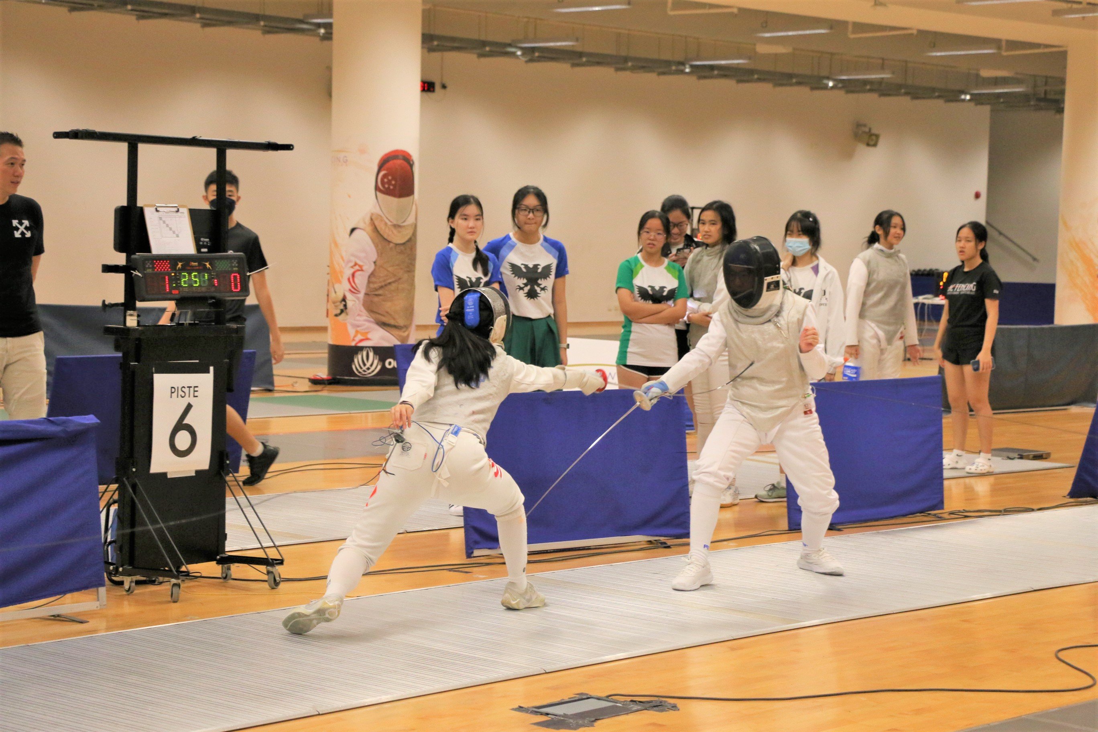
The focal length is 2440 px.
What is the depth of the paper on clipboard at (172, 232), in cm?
851.6
